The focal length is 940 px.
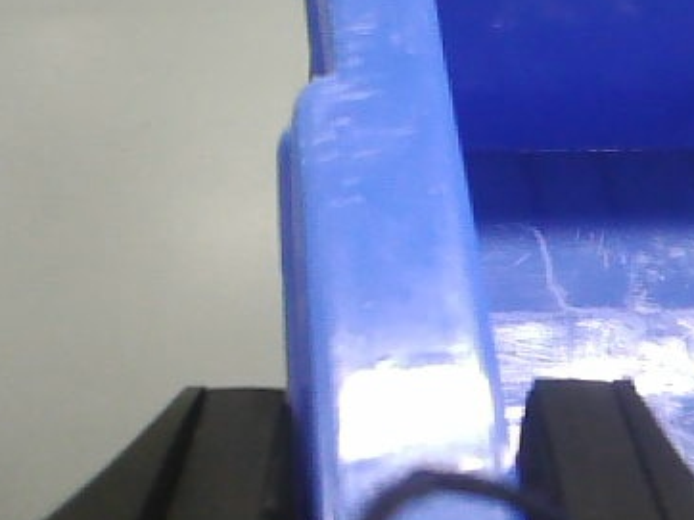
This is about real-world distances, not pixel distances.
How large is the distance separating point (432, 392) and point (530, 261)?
0.220 meters

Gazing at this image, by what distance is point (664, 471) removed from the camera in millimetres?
91

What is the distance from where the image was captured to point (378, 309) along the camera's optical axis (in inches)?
4.60

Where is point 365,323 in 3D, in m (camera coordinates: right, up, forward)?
(0.002, -0.008, 0.116)

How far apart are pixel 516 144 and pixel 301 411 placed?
232 mm

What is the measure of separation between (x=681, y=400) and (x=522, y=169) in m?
0.094

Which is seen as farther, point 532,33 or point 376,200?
point 532,33

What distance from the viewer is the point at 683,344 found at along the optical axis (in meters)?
0.308

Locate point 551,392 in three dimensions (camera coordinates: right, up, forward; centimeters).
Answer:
(2.2, -1.4, 10.2)

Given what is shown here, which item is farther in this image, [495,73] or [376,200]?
[495,73]

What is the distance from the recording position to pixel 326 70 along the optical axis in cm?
12.1

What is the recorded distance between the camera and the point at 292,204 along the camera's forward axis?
12.2 cm

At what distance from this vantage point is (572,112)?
297 mm

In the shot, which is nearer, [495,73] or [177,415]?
[177,415]

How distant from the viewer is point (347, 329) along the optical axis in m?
0.115

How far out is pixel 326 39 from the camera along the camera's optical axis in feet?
0.402

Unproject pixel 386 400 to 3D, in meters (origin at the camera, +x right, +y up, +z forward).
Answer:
(0.004, -0.016, 0.110)

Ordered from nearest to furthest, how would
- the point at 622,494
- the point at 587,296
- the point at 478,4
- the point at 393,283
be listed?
the point at 622,494, the point at 393,283, the point at 478,4, the point at 587,296

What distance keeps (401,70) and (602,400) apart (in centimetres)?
4.8

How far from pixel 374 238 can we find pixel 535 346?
0.212 m

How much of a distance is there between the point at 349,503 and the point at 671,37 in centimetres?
21.8

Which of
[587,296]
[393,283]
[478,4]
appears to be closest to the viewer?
[393,283]

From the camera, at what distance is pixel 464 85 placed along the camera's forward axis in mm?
308
